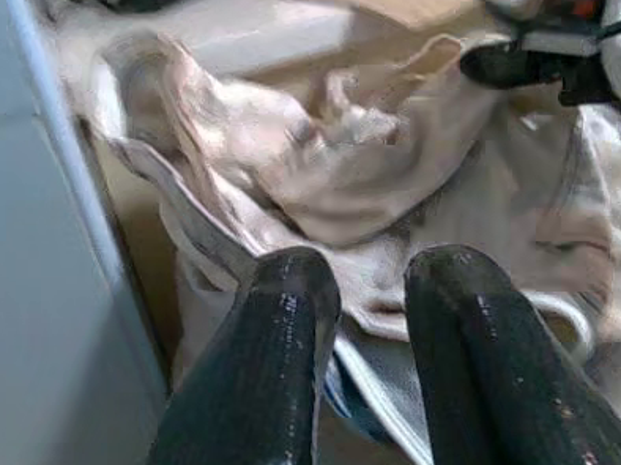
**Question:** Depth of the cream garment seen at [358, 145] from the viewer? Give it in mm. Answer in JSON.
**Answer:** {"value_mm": 457}

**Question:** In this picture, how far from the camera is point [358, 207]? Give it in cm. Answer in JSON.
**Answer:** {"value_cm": 45.0}

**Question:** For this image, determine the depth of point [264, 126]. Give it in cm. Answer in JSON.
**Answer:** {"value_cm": 46.1}

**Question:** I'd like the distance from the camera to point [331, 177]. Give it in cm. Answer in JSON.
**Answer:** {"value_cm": 45.6}

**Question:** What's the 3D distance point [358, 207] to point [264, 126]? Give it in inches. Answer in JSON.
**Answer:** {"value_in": 3.5}

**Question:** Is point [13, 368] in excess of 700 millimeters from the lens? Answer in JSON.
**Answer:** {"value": false}

